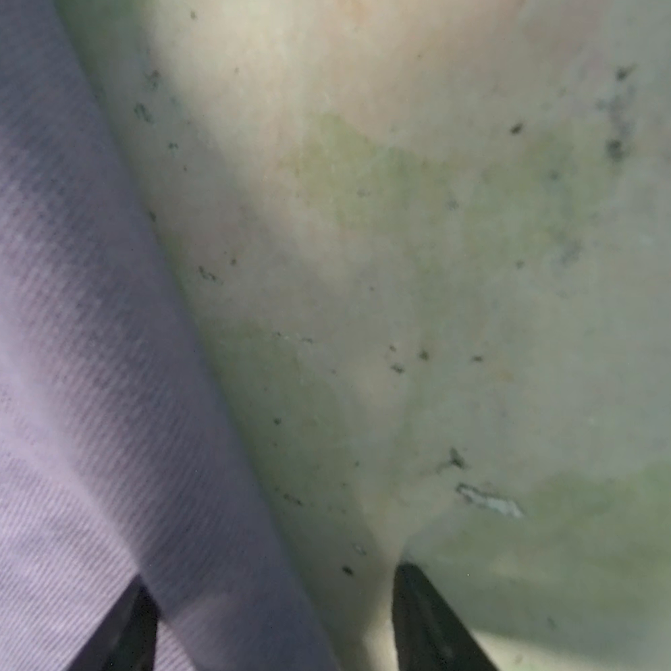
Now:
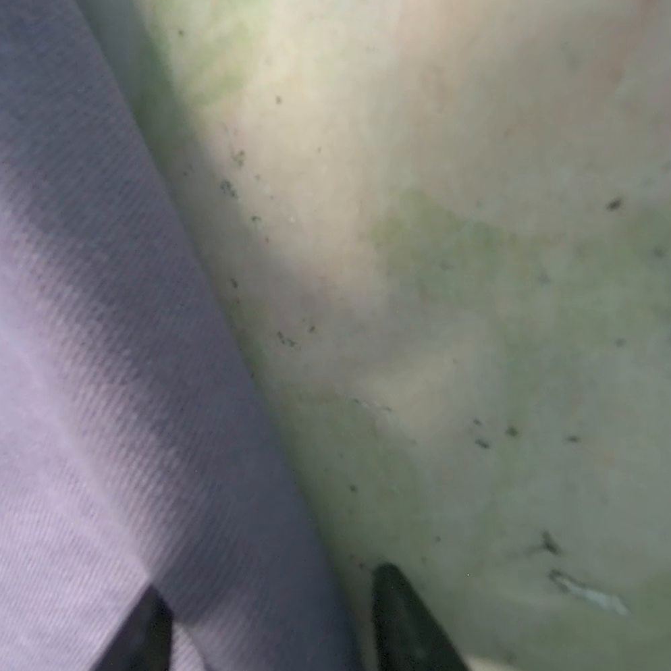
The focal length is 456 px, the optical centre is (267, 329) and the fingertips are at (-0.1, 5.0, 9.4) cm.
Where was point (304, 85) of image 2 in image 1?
out of view
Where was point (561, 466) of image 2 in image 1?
[467, 385]
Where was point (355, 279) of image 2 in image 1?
[275, 209]
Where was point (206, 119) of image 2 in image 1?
[116, 35]
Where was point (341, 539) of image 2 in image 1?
[267, 472]
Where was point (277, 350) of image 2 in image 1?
[199, 286]
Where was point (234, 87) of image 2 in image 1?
out of view
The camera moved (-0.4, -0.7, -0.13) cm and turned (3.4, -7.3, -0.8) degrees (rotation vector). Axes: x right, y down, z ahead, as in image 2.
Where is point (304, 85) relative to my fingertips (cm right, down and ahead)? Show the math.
In image 1: out of view, so can't triangulate
Depth by eye ≈ 8.5 cm
Right of the camera ≈ 0.7 cm
Down from the camera ≈ -4.3 cm
Offset = (right, down, depth) − fingertips = (0.7, -4.3, 8.5) − (-0.1, 5.0, 9.4) = (0.8, -9.3, -0.9) cm
Between the fingers? no
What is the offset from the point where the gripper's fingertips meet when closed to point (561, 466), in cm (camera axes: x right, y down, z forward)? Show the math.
In image 1: (467, 385)
Lens distortion: small, but non-square pixels can throw off triangulation
Depth by eye ≈ 7.7 cm
Right of the camera ≈ 4.9 cm
Down from the camera ≈ 2.1 cm
Offset = (right, down, depth) − fingertips = (4.9, 2.1, 7.7) − (-0.1, 5.0, 9.4) = (5.0, -2.9, -1.7) cm
Between the fingers? no
